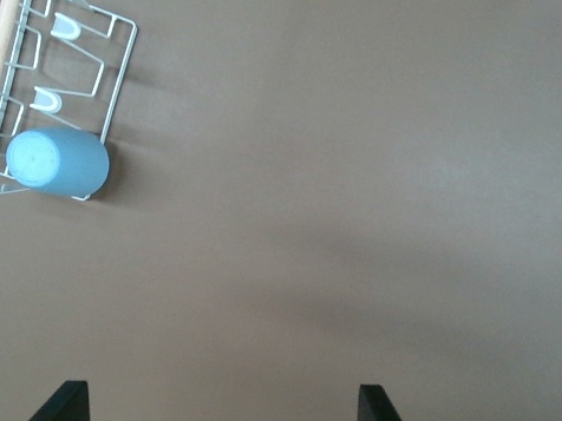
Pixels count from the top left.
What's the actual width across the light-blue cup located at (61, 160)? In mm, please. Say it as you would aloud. Sixty-seven millimetres
